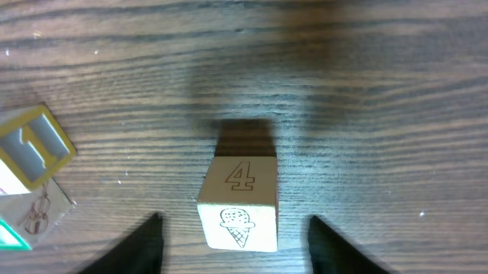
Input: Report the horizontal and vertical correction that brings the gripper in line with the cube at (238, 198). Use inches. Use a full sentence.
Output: The end effector points straight at the cube at (238, 198) after shifting 0.0 inches to the left and 0.4 inches up.
